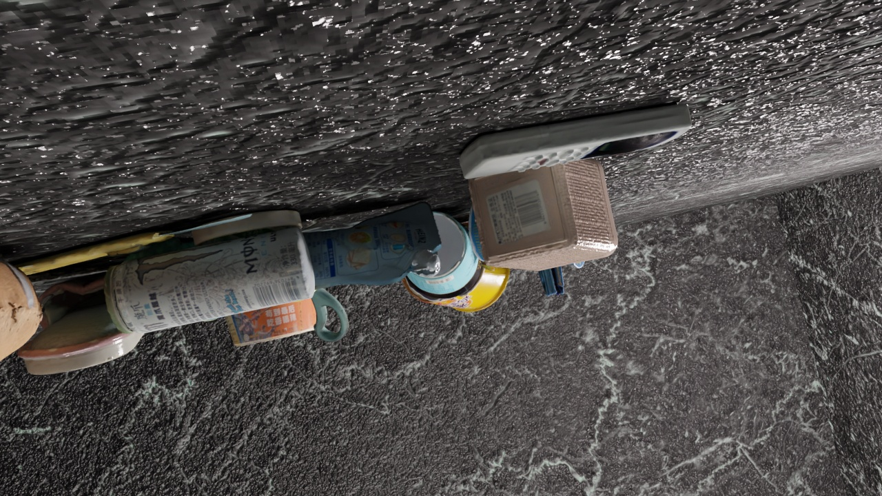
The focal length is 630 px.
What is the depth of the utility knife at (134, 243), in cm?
47.3
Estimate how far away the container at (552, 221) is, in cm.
52.3
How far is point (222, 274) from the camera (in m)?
0.46
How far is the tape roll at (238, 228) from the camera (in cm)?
51.9
